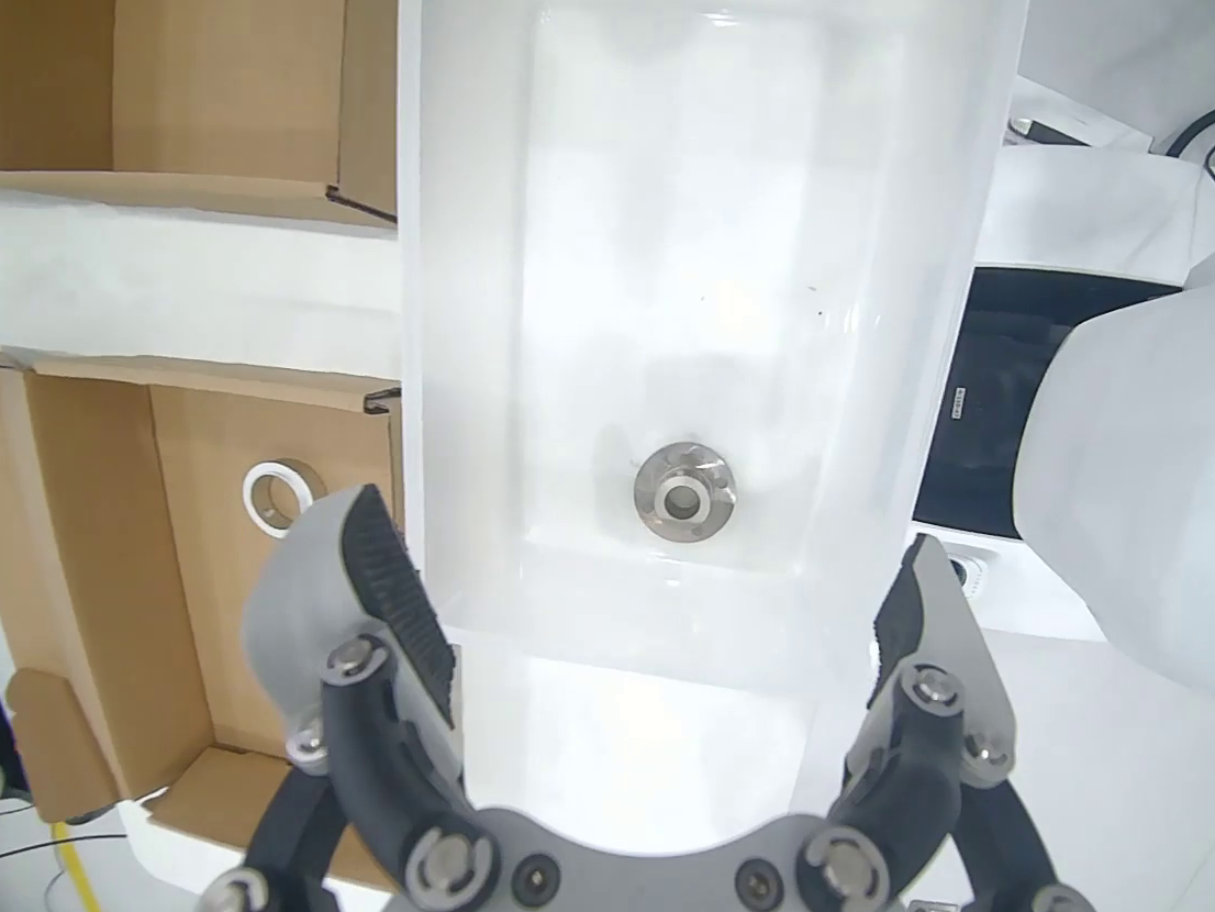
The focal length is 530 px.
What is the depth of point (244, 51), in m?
0.25
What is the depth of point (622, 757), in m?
0.35
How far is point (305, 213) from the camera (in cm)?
25.2
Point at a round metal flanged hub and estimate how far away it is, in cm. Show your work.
Position in the image: (686, 490)
Edge pixels: (649, 457), (720, 528)
Size in pixels = √((720 - 649)² + (528 - 457)²) = 100 px
Physical size ≈ 5.4 cm
Depth = focal length · physical size / size in pixels = 530 · 5.4 / 100 = 28.6 cm
